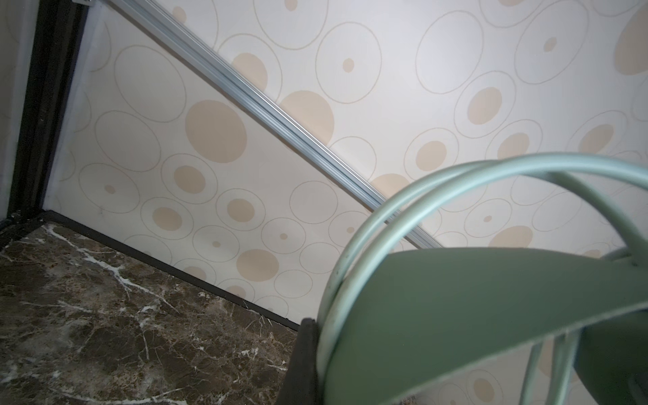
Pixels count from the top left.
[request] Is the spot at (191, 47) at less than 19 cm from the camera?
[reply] no
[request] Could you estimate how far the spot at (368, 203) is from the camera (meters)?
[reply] 0.449 m from the camera.
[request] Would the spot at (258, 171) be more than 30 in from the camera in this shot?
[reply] no
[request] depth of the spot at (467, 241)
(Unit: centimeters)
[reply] Maybe 55.7 cm.
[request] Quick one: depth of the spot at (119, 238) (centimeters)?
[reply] About 50.0 cm from the camera.
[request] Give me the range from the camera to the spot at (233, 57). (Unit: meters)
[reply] The spot at (233, 57) sits about 0.350 m away.
